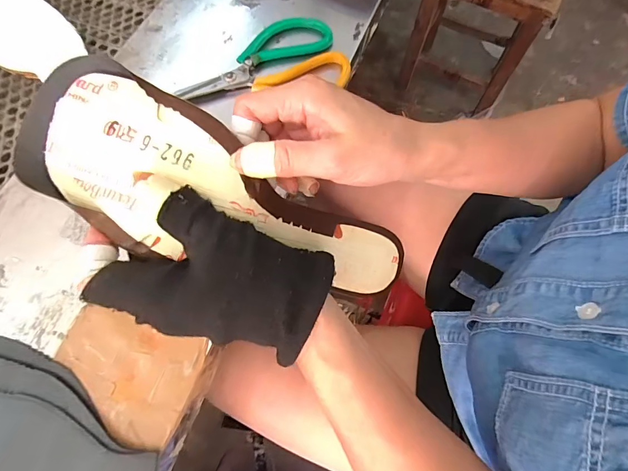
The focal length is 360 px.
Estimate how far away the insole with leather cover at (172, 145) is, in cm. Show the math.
Edges: (37, 90), (385, 289)
Real size ~ 25.2 cm
Size in the image = sqrt((385 - 37)**2 + (289 - 90)**2) = 401 px
Depth = focal length * real size / size in the image = 360 * 25.2 / 401 = 22.6 cm
